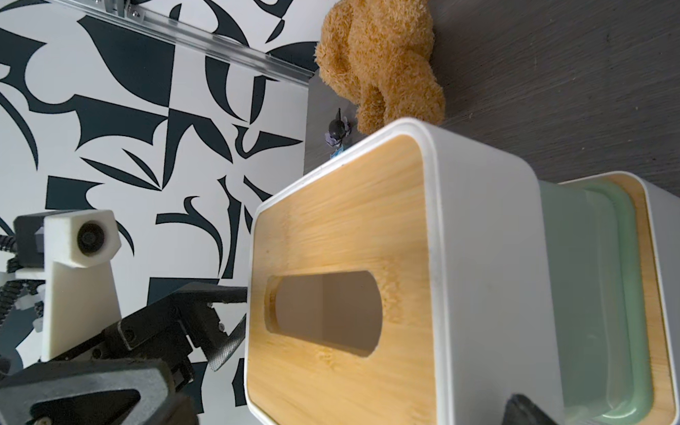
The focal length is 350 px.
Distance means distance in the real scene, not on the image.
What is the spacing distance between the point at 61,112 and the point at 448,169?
0.780 meters

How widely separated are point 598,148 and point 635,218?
132 millimetres

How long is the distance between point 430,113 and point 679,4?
0.207 metres

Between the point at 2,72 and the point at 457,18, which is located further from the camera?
the point at 2,72

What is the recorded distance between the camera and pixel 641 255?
0.180 meters

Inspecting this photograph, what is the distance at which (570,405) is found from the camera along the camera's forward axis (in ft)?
0.478

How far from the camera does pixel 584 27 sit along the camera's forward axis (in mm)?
308

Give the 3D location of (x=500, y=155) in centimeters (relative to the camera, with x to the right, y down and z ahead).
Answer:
(5.6, -1.8, 11.8)

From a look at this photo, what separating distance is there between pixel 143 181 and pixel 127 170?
0.035 m

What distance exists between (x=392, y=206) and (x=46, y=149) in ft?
2.466

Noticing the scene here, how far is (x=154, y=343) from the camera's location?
245mm

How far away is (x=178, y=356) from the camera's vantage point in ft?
0.855

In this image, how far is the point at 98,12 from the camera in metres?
0.666

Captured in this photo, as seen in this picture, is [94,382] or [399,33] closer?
[94,382]

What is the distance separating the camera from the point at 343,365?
0.135 metres

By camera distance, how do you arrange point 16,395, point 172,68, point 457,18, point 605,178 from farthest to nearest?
1. point 172,68
2. point 457,18
3. point 605,178
4. point 16,395

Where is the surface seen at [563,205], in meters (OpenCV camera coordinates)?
(0.109, -0.003, 0.163)

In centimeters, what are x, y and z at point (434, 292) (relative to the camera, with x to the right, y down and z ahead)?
(2.7, 2.1, 9.7)

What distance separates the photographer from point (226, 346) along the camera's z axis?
0.273 m

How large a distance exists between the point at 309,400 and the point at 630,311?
171mm

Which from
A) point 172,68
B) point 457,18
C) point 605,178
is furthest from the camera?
point 172,68

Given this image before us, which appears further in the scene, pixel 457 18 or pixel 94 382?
pixel 457 18

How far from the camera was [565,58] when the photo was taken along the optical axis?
1.051 feet
